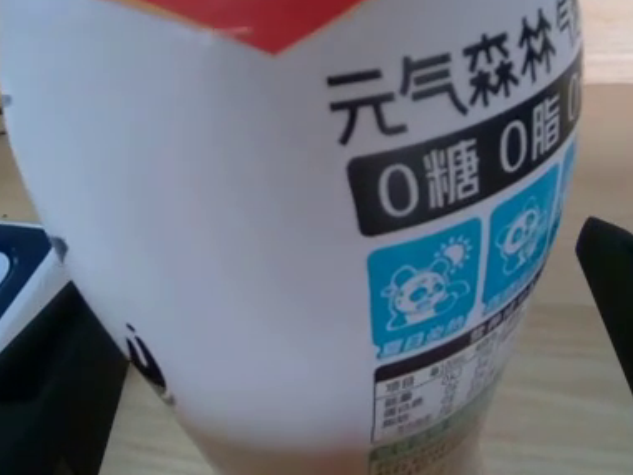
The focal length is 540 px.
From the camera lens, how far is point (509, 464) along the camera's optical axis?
0.175 metres

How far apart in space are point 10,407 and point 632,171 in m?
0.310

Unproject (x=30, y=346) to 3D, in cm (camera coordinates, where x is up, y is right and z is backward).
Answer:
(-1.6, -4.3, -8.3)

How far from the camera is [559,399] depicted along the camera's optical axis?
7.49 inches

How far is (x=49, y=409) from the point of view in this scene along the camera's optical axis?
0.247ft

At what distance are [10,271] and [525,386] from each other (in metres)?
0.182

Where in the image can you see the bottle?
[301,261]

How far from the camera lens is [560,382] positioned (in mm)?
195

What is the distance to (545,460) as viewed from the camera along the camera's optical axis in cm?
17.4

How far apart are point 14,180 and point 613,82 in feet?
1.353

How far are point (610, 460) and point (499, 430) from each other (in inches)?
1.39

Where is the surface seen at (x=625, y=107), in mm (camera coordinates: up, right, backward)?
(85, 201, -352)

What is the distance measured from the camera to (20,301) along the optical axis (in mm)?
170

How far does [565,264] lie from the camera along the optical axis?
24.2 cm

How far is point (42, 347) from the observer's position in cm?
8.4
